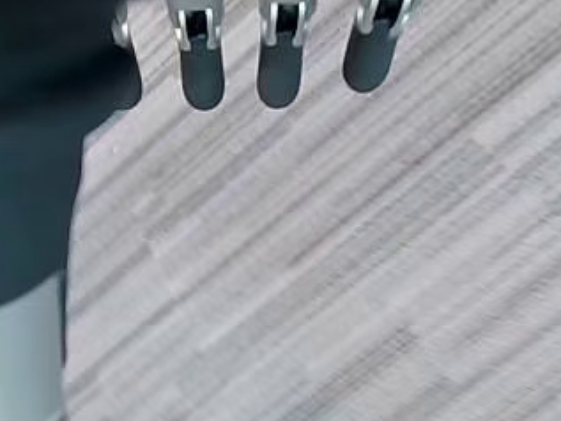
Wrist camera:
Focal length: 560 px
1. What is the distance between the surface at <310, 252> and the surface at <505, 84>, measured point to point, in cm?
I get 30.9cm.
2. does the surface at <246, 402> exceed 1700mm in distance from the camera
No.
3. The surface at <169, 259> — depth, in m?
Maybe 0.830m.
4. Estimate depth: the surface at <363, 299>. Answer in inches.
Around 27.5in.
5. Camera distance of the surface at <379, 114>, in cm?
I'd estimate 79.5cm.
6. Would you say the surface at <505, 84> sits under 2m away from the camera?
Yes.
